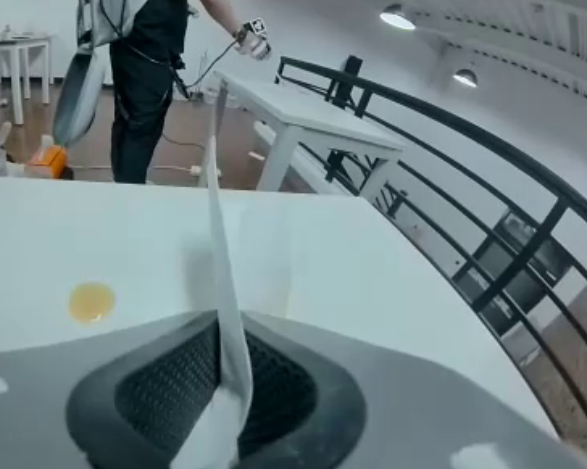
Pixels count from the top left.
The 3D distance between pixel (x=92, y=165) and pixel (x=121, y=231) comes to 158 centimeters.
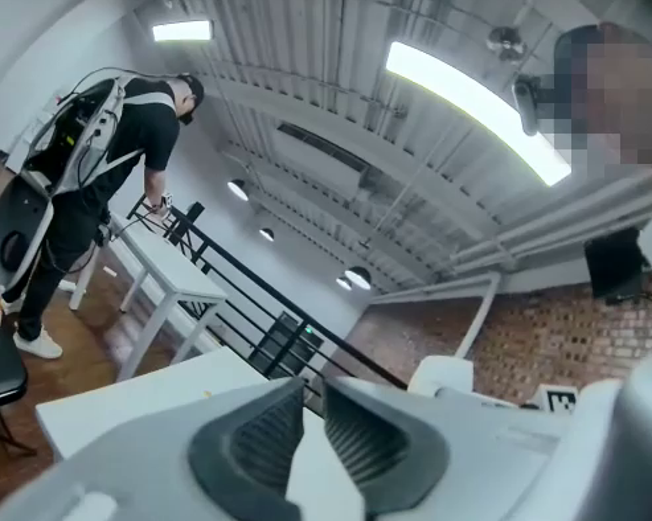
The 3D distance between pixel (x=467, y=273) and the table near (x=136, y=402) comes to 323 centimeters.
